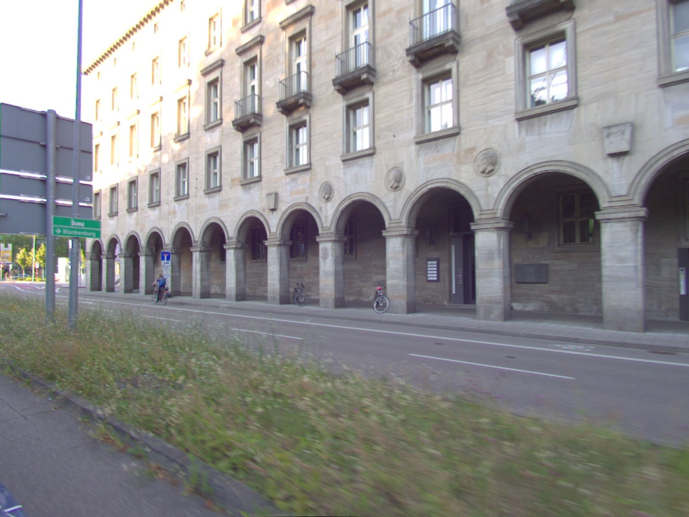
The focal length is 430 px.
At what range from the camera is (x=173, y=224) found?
91.6 ft

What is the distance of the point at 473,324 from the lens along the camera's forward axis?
13648 millimetres

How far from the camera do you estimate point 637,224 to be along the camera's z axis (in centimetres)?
1208

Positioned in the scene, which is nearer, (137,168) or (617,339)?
(617,339)

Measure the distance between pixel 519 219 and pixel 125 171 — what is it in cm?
2926

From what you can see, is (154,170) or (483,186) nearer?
(483,186)

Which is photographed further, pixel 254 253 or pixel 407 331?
pixel 254 253

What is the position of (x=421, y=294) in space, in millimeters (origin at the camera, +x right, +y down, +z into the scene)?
(3500, 1571, 19915)

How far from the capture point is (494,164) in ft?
47.7

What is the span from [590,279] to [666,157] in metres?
5.27

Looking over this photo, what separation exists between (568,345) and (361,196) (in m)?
9.80

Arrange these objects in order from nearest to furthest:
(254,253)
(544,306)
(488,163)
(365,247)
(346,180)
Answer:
(488,163) < (544,306) < (346,180) < (365,247) < (254,253)

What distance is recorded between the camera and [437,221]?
1963cm

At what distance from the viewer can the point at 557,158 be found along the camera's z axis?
13.3m

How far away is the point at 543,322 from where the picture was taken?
13.9 meters

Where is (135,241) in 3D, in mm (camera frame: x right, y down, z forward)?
(-16621, -1314, 33192)

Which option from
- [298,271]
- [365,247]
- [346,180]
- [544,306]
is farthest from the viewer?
[298,271]

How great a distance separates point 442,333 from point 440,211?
8.31 meters

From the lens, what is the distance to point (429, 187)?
52.5ft

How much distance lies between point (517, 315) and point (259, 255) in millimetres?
17525

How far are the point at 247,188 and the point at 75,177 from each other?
12.7 meters

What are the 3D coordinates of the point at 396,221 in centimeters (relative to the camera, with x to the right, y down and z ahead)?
(199, -139, 1684)

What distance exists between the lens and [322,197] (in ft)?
63.4
